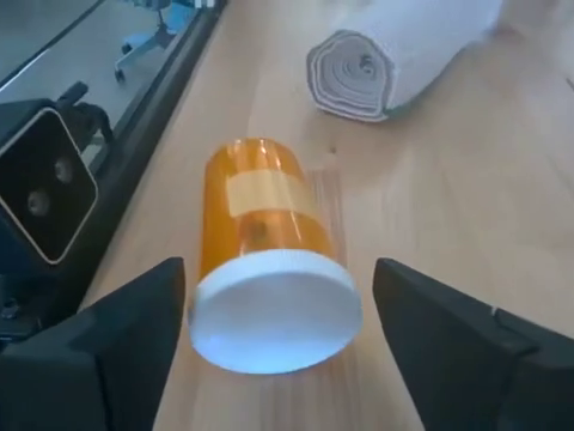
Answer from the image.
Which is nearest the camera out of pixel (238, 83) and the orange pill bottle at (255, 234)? orange pill bottle at (255, 234)
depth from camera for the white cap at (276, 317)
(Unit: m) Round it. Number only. 0.09
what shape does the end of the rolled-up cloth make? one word spiral
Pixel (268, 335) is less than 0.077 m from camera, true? No.
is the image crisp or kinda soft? It's a bit soft and hazy, without much fine detail.
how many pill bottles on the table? just one
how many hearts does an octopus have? An octopus has three hearts.
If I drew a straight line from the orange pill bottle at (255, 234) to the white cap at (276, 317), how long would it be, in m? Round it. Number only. 0.02
